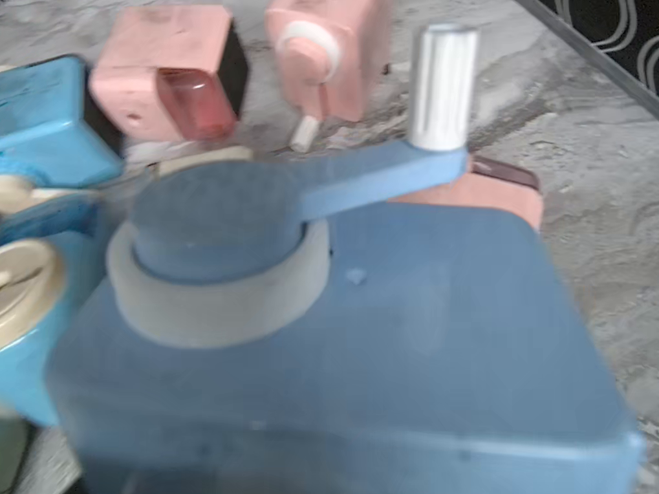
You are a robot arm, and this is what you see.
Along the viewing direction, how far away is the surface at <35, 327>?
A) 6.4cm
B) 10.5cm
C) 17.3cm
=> C
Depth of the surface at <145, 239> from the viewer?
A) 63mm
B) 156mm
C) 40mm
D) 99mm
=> A
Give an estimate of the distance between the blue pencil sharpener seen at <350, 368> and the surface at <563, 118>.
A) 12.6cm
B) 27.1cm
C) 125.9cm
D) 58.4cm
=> B
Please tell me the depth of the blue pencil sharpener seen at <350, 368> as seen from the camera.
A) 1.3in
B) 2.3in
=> B
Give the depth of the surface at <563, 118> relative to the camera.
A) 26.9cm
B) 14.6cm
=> A
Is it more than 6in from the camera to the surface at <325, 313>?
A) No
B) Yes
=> A
